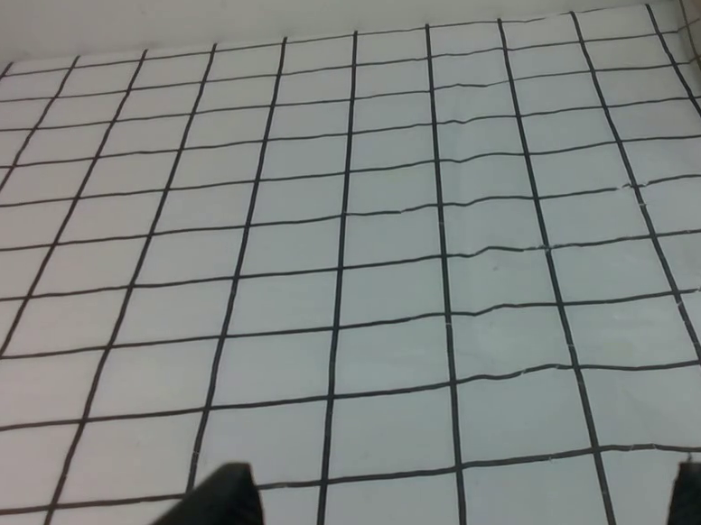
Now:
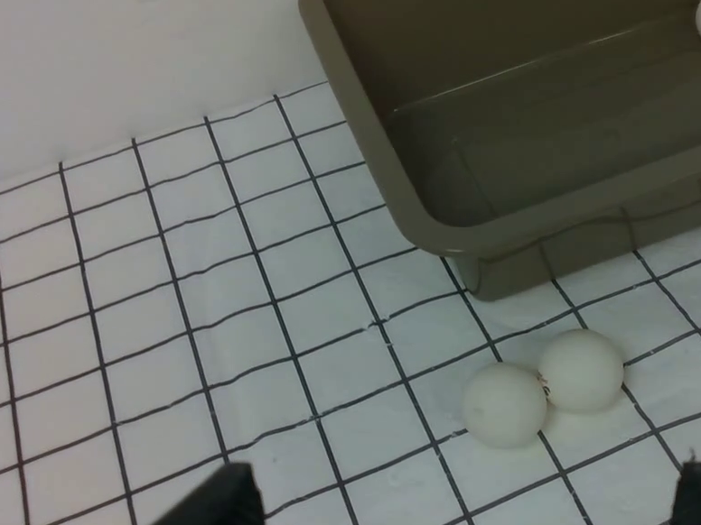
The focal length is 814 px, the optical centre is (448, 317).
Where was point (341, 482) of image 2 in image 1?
[561, 303]
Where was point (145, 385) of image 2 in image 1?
[382, 192]
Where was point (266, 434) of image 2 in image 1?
[491, 248]
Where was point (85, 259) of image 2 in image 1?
[356, 97]
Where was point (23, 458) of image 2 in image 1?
[251, 222]
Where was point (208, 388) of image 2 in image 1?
[442, 204]
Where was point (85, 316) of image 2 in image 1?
[343, 135]
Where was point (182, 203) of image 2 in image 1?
[458, 72]
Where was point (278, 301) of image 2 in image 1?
[531, 154]
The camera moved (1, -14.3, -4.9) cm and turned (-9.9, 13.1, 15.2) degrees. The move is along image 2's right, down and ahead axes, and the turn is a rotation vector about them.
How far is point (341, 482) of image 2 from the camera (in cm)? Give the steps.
In image 1: (561, 303)
Lens distortion: small
With the camera's turn undone = (561, 303) rotated by (9.9, -13.1, -15.2) degrees = (349, 157)
Shift in y = 157 − 482 = -325 px
Pixels from centre = 157 − 317 = -160 px
Depth = (focal length × move down − pixels from centre × move ahead) ÷ shift = (814 × (-14.3) − (-160) × (-4.9)) ÷ (-325) = (-11640.2 − 784) ÷ (-325) = -12424.2 ÷ (-325) = 38.2 cm
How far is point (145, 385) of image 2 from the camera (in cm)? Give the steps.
In image 1: (382, 192)
Lens distortion: small
With the camera's turn undone = (382, 192) rotated by (9.9, -13.1, -15.2) degrees = (128, 83)
Shift in y = 83 − 385 = -302 px
Pixels from centre = 83 − 317 = -234 px
Depth = (focal length × move down − pixels from centre × move ahead) ÷ shift = (814 × (-14.3) − (-234) × (-4.9)) ÷ (-302) = (-11640.2 − 1146.6) ÷ (-302) = -12786.8 ÷ (-302) = 42.3 cm
